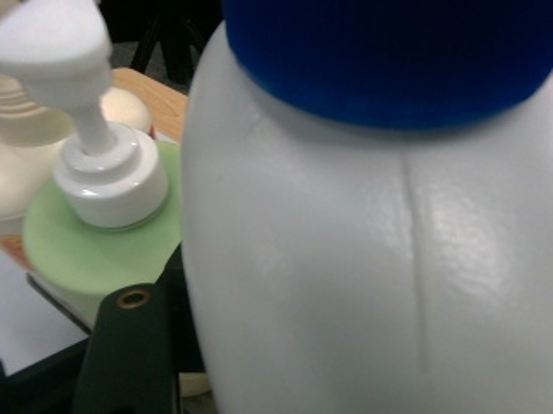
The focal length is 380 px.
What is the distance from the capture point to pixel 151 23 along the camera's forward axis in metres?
1.407

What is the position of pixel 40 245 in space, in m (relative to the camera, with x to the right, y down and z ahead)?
(-0.088, 0.015, 0.146)

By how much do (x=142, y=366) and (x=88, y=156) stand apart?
0.092m

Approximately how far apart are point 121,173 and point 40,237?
1.82 inches

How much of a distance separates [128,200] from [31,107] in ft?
0.226

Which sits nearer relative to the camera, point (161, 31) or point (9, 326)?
point (9, 326)

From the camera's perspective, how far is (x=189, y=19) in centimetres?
142.0

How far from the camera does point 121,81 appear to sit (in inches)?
21.26

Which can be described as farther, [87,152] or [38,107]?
[38,107]

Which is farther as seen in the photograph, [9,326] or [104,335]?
[9,326]

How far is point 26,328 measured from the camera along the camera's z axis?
12.26 inches

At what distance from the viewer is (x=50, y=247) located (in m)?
0.146

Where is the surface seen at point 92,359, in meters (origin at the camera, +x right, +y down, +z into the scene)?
(-0.030, 0.025, 0.064)

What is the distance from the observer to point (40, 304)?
32.3cm

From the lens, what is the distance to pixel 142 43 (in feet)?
4.613

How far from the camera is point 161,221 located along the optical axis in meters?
0.149

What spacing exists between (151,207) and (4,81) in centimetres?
8.1
